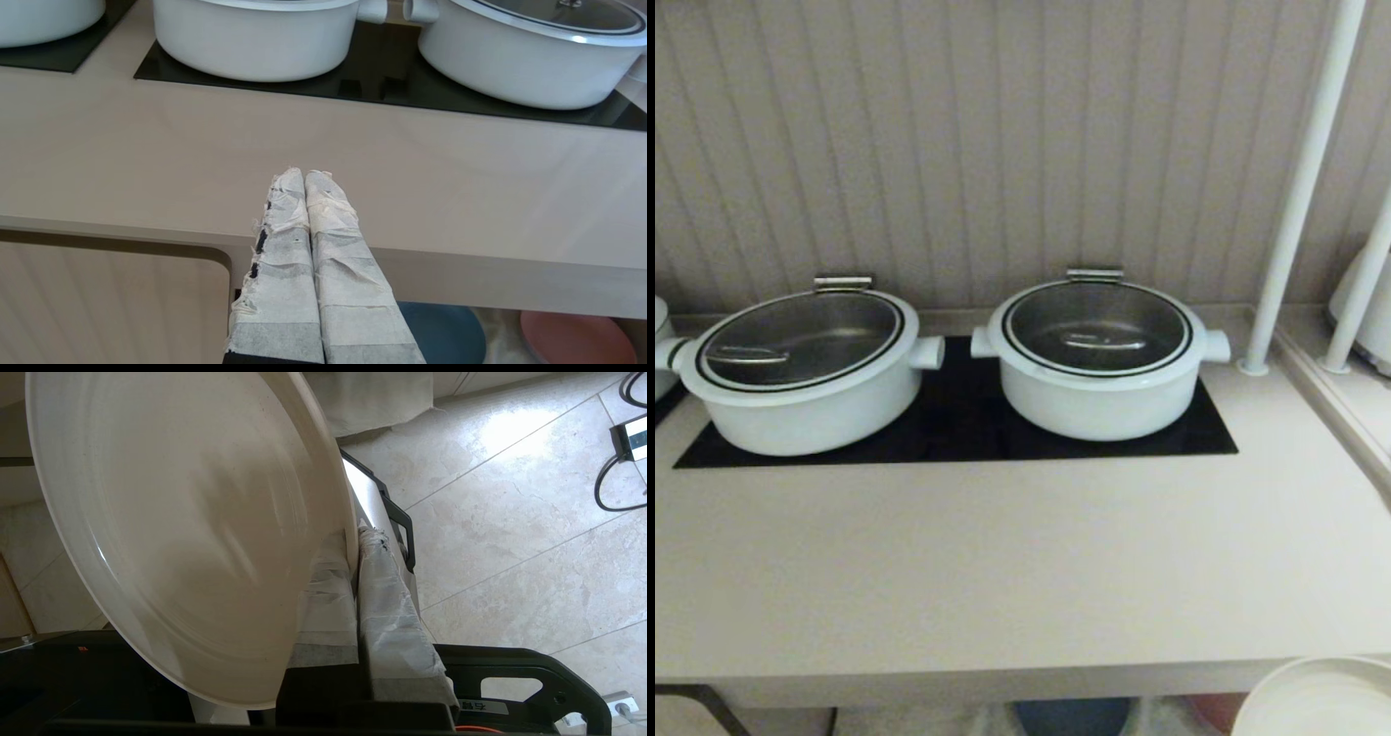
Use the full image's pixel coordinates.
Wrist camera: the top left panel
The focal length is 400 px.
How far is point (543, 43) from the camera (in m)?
0.533
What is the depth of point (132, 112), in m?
0.491
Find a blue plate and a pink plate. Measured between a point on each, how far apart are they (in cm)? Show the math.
Blue plate: pixel (446, 339), depth ≈ 77.6 cm
Pink plate: pixel (577, 349), depth ≈ 77.8 cm
Gap in the image plane ≈ 25.7 cm
Depth gap = 77.8 - 77.6 = 0.2 cm
Straight-line distance = sqrt(gap in the image plane^2 + depth gap^2) = sqrt(25.7^2 + 0.2^2) = 25.7 cm
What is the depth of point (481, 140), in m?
0.529
